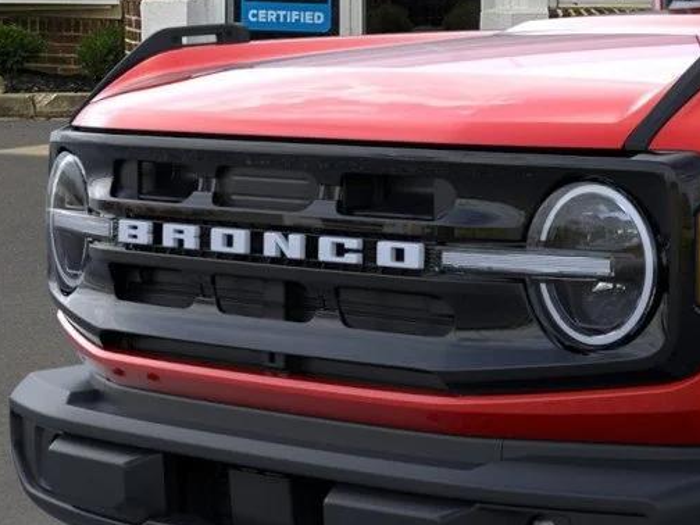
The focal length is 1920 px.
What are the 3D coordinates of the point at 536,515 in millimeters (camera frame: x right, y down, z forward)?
(275, 373, 2821)

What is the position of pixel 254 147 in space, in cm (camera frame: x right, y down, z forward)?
(-16, -19, 321)

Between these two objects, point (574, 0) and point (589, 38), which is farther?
point (574, 0)

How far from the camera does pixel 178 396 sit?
3.33m

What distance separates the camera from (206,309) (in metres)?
3.31

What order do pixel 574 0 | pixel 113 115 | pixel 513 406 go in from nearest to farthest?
pixel 513 406 → pixel 113 115 → pixel 574 0

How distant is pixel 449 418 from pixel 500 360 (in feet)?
0.41

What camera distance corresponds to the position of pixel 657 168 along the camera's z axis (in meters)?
2.79

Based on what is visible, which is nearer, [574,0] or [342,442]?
[342,442]

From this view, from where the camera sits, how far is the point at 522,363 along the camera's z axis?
291 cm

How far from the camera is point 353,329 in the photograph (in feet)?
10.2

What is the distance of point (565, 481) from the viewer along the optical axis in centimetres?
281

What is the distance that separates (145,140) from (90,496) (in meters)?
0.63

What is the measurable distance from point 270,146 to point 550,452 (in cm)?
71

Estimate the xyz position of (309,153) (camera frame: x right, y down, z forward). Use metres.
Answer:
(-0.07, -0.18, 3.12)

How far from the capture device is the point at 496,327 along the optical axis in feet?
9.65

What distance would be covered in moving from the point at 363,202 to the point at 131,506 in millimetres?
666

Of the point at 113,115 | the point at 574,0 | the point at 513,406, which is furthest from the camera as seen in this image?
the point at 574,0

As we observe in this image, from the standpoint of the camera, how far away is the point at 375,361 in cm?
305

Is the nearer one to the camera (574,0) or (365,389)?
(365,389)

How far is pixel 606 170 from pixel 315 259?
1.73 ft

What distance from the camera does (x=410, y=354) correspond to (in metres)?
3.00

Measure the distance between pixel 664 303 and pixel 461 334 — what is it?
0.33 meters
